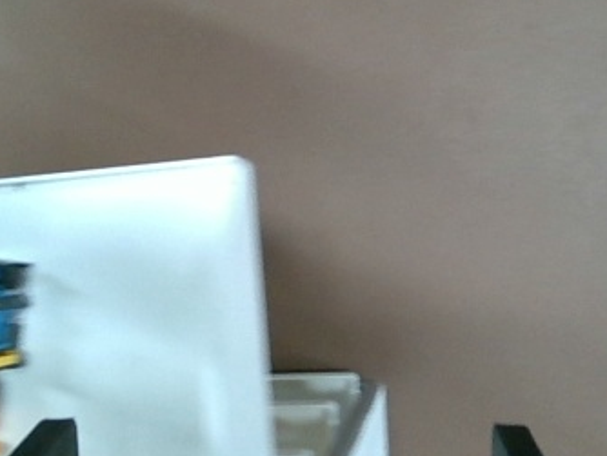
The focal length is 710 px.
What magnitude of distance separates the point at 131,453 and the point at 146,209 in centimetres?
9.9

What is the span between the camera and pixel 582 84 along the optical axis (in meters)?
0.43

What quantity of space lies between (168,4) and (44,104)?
4.63 inches

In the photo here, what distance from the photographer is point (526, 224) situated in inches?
17.64

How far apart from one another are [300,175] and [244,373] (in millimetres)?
218

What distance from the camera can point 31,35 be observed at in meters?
0.52

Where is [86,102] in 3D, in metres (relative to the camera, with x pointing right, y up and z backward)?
(-0.156, 0.091, -0.509)

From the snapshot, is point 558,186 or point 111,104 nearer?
point 558,186

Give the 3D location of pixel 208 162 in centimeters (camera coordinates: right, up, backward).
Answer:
(-3.6, 2.5, -26.5)

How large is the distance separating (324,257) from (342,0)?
0.17 meters

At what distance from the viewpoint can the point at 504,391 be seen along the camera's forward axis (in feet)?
1.50

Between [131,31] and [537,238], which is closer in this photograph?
[537,238]

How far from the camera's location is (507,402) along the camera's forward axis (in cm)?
45.8

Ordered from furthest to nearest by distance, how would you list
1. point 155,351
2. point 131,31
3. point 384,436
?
1. point 131,31
2. point 384,436
3. point 155,351

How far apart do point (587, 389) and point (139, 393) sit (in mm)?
296

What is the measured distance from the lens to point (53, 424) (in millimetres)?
149

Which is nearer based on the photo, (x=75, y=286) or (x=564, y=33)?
(x=75, y=286)

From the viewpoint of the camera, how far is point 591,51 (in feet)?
1.42

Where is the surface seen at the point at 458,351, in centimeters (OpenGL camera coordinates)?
(10.2, -8.1, -46.2)

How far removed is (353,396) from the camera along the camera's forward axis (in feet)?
1.44

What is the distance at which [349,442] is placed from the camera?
1.149ft

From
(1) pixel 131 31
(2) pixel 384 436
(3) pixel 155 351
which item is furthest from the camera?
(1) pixel 131 31

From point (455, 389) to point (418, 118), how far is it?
0.589ft
